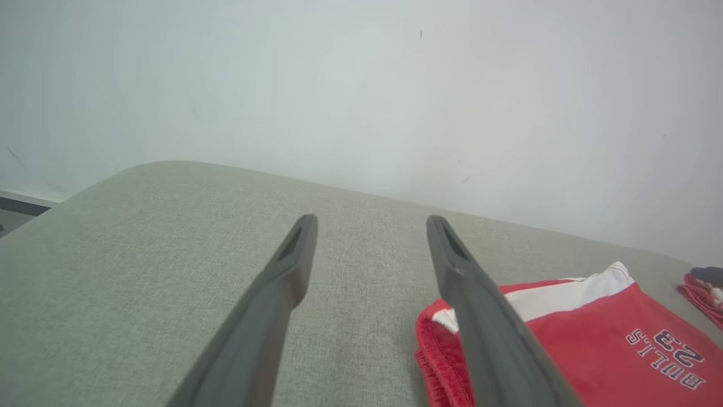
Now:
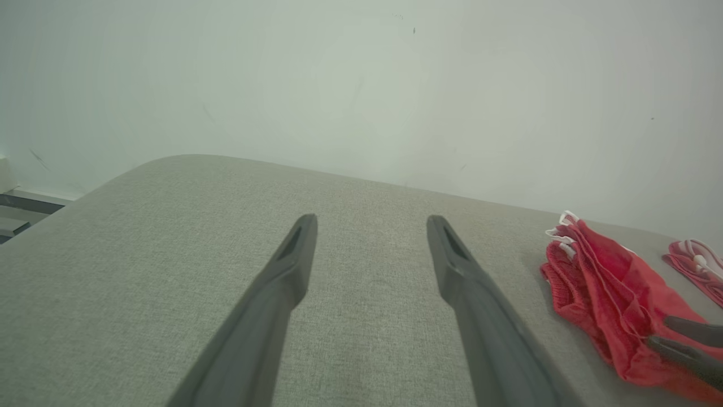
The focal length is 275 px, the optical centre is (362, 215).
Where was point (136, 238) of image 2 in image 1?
[99, 271]
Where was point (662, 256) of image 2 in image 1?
[676, 287]
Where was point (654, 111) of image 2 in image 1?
[668, 127]
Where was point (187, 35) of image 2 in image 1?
[174, 29]
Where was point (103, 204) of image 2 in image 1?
[66, 225]
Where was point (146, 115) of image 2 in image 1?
[129, 113]
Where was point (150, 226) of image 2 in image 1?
[116, 256]
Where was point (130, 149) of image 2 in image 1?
[112, 149]
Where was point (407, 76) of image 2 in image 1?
[412, 81]
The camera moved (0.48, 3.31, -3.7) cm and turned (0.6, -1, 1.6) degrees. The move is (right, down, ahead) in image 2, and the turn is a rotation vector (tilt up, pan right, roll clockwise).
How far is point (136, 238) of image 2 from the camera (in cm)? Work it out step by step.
Match in image 1: (99, 271)
Lens distortion: too large to triangulate
Depth ≈ 25.8 cm
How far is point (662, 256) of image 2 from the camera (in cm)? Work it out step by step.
Match in image 1: (676, 287)
Lens distortion: too large to triangulate
Depth ≈ 39.9 cm
